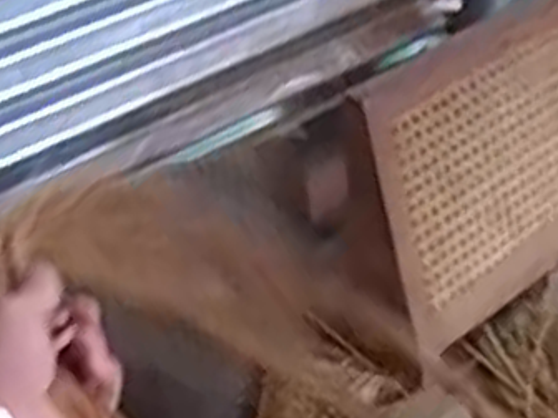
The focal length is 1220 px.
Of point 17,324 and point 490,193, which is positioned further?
point 490,193

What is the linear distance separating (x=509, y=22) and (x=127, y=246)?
60.8 cm

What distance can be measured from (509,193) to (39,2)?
0.55 metres

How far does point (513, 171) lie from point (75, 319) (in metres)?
0.83

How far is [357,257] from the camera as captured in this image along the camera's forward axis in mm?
1239

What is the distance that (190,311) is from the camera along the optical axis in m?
0.96

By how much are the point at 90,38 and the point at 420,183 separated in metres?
0.37

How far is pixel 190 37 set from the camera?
130.0 cm

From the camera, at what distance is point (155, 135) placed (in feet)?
4.37

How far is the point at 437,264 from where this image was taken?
1.28 m

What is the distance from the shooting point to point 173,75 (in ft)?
4.30

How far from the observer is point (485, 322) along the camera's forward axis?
4.415 feet

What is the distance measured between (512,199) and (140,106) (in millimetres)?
422

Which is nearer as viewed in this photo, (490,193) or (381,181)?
(381,181)

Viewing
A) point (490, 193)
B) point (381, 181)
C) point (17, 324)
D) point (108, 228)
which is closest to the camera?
point (17, 324)

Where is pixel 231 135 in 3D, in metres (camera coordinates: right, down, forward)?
(-0.055, -0.085, 1.409)

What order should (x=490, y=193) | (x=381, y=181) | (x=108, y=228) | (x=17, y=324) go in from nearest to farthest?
(x=17, y=324)
(x=108, y=228)
(x=381, y=181)
(x=490, y=193)

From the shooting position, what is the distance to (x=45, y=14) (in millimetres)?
1176

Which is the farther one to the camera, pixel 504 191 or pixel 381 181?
pixel 504 191

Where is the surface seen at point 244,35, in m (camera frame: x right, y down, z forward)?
(-0.038, -0.192, 1.352)

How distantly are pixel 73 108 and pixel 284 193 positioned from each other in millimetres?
233

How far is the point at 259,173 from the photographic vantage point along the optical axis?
1.21 metres

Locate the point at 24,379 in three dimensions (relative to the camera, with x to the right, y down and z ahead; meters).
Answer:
(-0.121, 0.081, 0.576)
